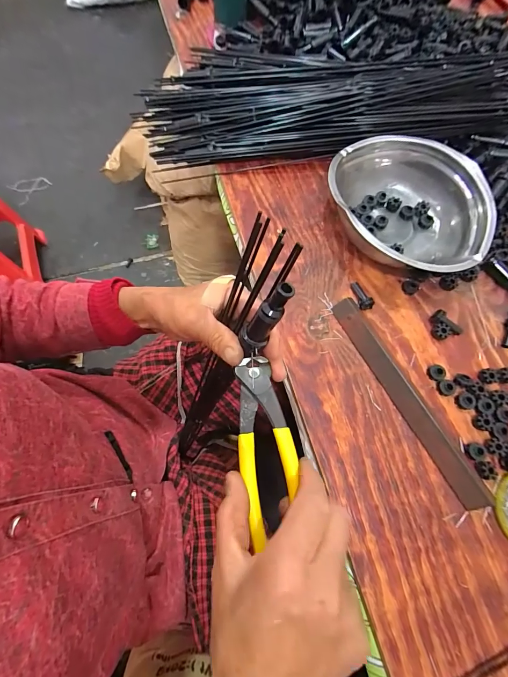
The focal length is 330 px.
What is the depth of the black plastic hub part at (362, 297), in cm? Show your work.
Endpoints: (355, 281), (368, 310)
Physical span ≈ 4.0 cm
Span in pixels = √((368 − 355)² + (310 − 281)²) = 32 px
Distance from the camera = focal length × physical span ÷ span in pixels = 330 × 4.0 ÷ 32 = 41.2 cm
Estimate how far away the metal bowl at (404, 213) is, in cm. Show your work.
Endpoints: (334, 201), (495, 201)
Physical span ≈ 21.4 cm
Span in pixels = 495 − 334 = 161 px
Distance from the camera = focal length × physical span ÷ span in pixels = 330 × 21.4 ÷ 161 = 43.9 cm
